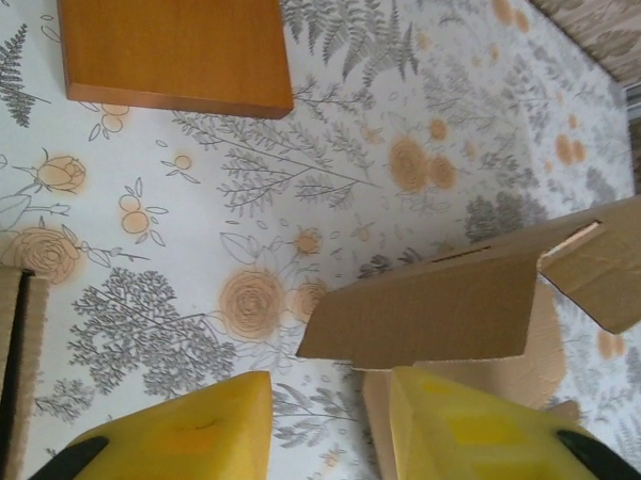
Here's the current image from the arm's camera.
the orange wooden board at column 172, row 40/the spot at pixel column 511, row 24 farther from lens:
The spot at pixel column 511, row 24.
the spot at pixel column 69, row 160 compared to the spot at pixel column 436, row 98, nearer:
The spot at pixel column 69, row 160.
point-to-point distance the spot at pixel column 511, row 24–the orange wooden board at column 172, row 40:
41 centimeters.
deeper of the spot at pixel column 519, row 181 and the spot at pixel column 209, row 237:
The spot at pixel column 519, row 181.
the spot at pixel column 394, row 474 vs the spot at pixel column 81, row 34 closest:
The spot at pixel column 81, row 34.
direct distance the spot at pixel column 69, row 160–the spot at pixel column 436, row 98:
29 centimeters.
